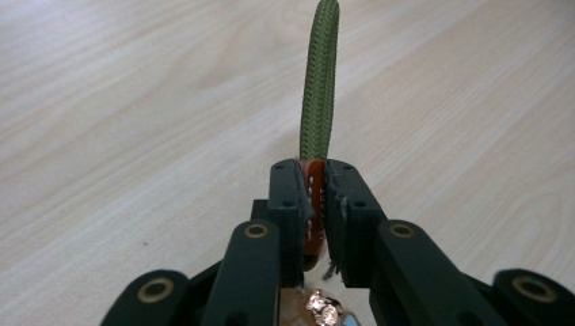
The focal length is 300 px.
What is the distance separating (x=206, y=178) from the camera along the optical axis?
0.151 m

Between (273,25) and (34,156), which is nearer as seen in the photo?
(34,156)

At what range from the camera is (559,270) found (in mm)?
162

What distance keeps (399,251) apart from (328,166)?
0.046 meters

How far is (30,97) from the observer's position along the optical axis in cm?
15.2

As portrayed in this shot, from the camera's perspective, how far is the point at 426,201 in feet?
0.540

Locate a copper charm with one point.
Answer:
[324,307]

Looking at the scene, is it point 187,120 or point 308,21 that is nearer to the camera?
point 187,120

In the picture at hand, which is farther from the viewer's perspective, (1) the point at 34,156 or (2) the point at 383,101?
(2) the point at 383,101

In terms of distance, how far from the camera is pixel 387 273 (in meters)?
0.064

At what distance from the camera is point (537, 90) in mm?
206

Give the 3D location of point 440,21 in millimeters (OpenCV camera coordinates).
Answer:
(112, -104, 215)

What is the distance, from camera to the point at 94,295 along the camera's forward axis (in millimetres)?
127

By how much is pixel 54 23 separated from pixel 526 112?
30.1 centimetres

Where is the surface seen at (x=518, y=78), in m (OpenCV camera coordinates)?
(0.164, -0.060, 0.207)

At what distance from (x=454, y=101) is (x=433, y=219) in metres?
0.083

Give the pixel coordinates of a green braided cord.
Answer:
(320,75)

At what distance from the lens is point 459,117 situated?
18.8cm

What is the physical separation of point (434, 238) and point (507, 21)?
0.619 feet
